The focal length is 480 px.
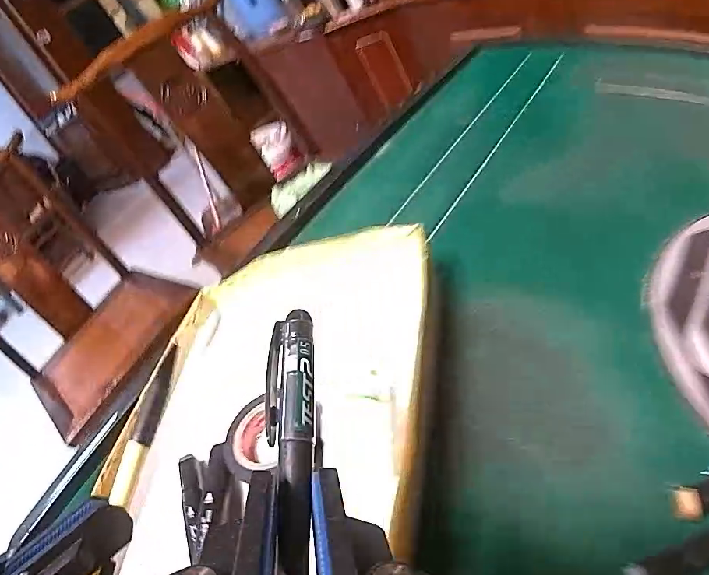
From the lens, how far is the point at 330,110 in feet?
5.214

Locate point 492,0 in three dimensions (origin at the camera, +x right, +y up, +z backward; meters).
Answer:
(0.395, 0.797, -1.110)

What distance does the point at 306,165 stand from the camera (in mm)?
1161

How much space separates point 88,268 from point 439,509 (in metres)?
3.312

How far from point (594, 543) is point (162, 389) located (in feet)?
0.920

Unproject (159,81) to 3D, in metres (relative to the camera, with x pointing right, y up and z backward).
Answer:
(-0.415, 0.477, -0.939)

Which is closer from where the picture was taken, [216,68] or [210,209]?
[216,68]

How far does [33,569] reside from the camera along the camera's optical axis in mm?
113

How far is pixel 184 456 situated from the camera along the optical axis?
26.8cm

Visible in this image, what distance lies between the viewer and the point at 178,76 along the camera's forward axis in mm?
965

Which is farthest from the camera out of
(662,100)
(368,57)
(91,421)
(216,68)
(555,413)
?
(216,68)

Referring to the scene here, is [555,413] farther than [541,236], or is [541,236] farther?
[541,236]

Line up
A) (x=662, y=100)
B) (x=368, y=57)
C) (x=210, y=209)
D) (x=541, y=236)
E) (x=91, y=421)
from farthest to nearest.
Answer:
(x=210, y=209)
(x=368, y=57)
(x=91, y=421)
(x=662, y=100)
(x=541, y=236)

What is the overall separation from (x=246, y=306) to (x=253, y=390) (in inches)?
3.09

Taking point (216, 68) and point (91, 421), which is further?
point (216, 68)

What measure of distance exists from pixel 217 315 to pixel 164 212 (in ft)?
9.213

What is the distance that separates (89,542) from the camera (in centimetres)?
13.1

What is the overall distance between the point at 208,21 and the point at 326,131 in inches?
29.58

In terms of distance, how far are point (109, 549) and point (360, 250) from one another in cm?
21.8

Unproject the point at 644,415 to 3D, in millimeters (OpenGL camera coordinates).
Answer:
(143, -55, -196)

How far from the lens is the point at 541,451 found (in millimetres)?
207

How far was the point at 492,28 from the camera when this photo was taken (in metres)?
1.179

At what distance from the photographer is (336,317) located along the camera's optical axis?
274 mm
